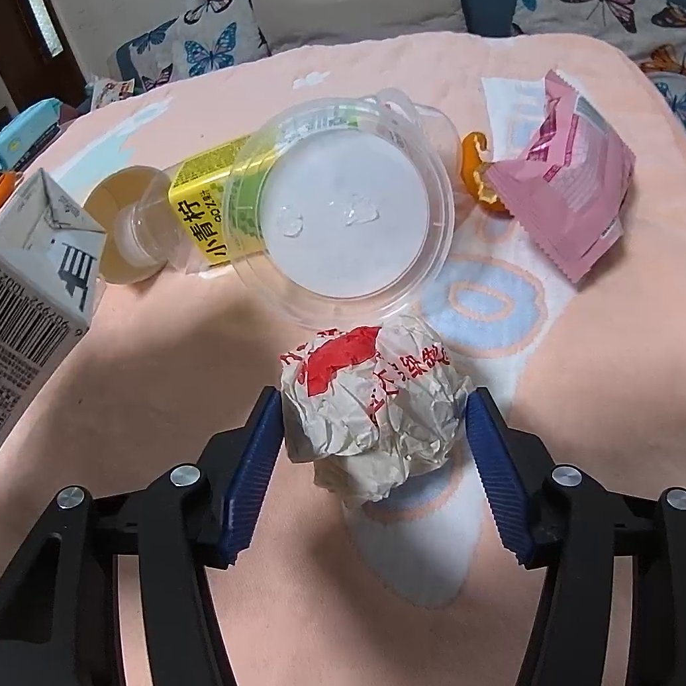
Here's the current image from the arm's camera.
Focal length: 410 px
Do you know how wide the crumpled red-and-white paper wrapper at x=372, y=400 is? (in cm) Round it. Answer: about 5 cm
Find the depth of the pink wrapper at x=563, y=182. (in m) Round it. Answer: about 0.14 m
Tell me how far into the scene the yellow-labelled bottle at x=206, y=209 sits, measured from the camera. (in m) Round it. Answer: about 0.18 m
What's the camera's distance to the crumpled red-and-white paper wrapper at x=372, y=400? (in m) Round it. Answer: about 0.10 m
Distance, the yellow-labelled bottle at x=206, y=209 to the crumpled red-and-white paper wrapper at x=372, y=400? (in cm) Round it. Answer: about 13 cm
